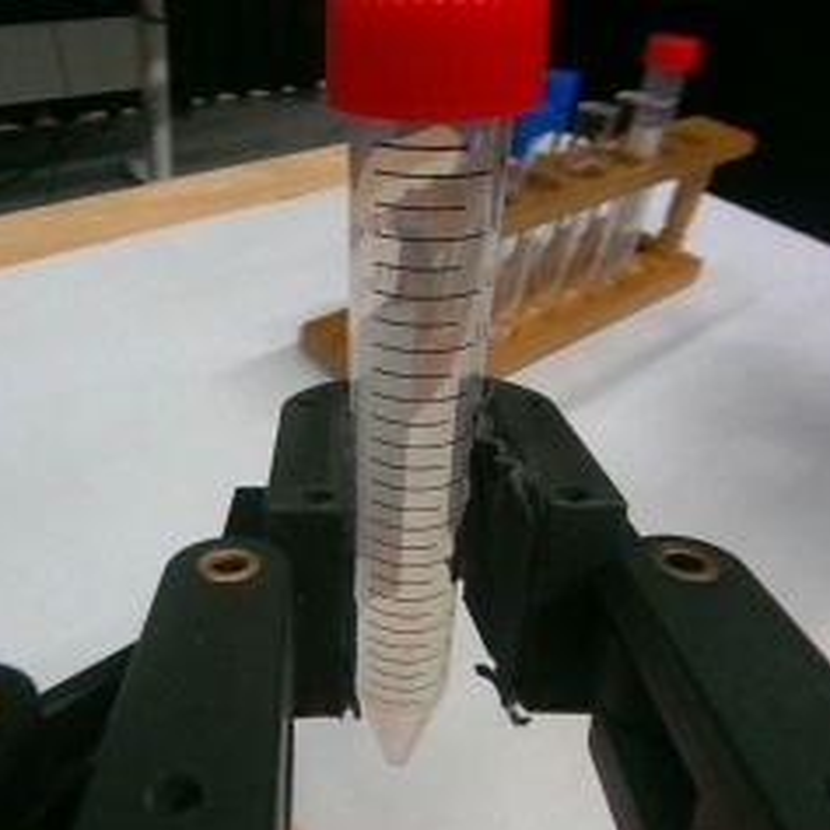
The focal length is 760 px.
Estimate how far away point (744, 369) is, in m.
0.38
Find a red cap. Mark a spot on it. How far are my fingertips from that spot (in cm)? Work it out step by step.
Where the fingertips would meet: pixel (409, 465), depth ≈ 11.2 cm
Red cap: pixel (436, 61), depth ≈ 6.5 cm
Forward = object depth - fingertip depth = 6.5 - 11.2 = -4.7 cm
Right of the fingertips ≈ -0.2 cm
Down from the fingertips ≈ -3.7 cm
Straight-line distance = √(forward² + right² + down²) = √((-4.7)² + (-0.2)² + (-3.7)²) = 6.0 cm
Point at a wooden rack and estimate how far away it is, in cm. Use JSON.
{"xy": [579, 180], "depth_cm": 31.6}
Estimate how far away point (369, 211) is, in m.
0.07
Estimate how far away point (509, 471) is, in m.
0.08
